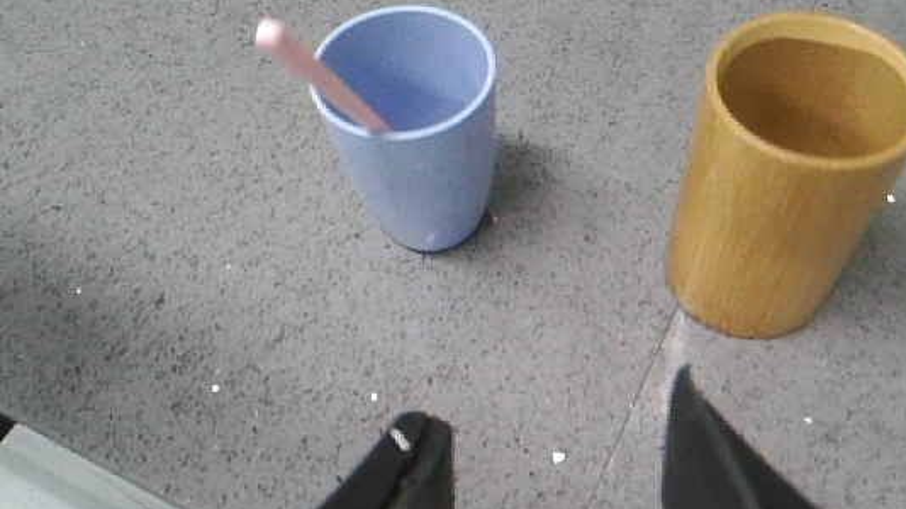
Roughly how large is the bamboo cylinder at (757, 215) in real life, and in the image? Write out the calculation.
Real size ≈ 14.7 cm
Opposite edges: (704, 322), (853, 23)
Size in the image = √((853 - 704)² + (322 - 23)²) = 334 px
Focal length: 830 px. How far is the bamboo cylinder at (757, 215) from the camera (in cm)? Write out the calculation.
Distance = focal length × real size / size in the image = 830 × 14.7 / 334 = 36.5 cm
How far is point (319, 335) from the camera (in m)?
0.40
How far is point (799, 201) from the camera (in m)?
0.30
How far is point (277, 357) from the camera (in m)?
0.40
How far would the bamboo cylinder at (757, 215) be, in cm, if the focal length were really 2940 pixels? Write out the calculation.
Distance = focal length × real size / size in the image = 2940 × 14.7 / 334 = 129.4 cm
